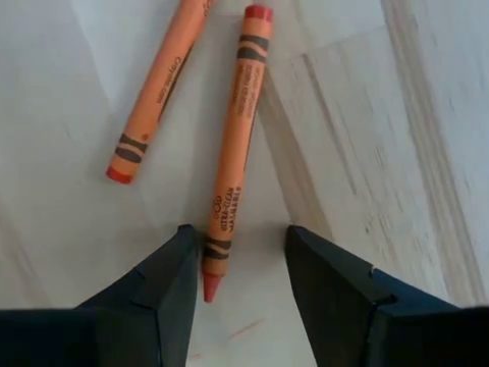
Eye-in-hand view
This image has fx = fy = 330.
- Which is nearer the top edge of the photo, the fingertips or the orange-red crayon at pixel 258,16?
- the orange-red crayon at pixel 258,16
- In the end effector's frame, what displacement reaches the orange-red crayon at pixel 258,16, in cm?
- right: 0.1 centimeters, then up: 6.7 centimeters, then forward: 0.6 centimeters
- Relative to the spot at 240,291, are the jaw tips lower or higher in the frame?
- higher
